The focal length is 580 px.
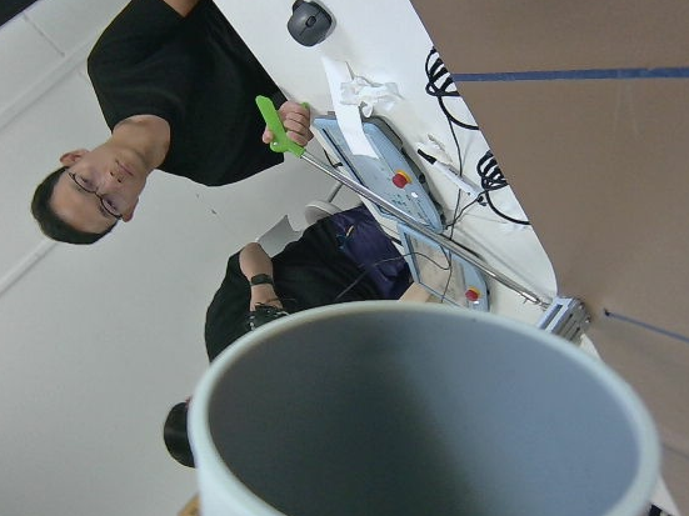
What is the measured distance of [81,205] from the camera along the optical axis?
4.091 ft

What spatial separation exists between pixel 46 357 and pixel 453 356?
248.7cm

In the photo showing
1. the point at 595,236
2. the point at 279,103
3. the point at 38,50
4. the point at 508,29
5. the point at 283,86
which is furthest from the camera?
the point at 38,50

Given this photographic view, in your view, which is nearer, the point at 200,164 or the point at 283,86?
the point at 283,86

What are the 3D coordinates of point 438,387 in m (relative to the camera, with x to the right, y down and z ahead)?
(0.024, 0.033, 0.147)

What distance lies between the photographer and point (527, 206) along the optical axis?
72.9 centimetres

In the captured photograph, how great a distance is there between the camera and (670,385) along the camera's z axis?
2.747 feet

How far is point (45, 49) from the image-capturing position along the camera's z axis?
2.050 m

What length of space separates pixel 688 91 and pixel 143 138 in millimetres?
1152

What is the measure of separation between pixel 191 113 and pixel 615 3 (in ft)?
3.547

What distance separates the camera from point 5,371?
2.223m

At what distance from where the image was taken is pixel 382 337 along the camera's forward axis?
0.145 metres

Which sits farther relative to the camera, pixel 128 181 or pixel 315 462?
pixel 128 181

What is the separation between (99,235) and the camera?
4.307 ft

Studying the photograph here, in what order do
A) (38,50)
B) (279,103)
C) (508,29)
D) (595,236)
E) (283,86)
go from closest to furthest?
(508,29) < (595,236) < (283,86) < (279,103) < (38,50)

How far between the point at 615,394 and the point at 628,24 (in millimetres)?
405

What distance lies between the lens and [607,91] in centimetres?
49.6

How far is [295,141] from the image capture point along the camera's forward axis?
1.220 metres

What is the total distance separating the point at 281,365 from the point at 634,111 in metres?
0.469

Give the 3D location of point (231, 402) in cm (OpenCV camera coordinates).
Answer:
(-2.4, 3.0, 12.3)

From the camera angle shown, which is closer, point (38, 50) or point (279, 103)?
point (279, 103)

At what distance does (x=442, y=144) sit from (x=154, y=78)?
2.282 feet

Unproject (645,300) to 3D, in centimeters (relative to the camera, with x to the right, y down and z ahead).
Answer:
(36.9, 5.2, 70.8)
